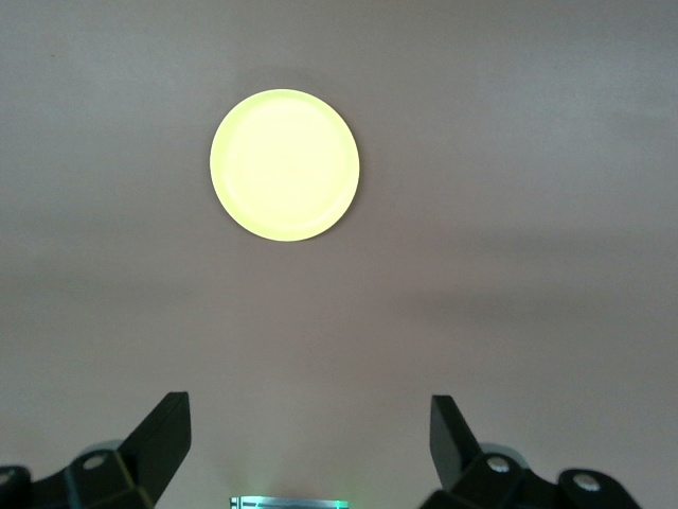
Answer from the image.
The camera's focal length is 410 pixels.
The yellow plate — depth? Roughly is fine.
518 mm.
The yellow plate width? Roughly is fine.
That'd be about 185 mm.
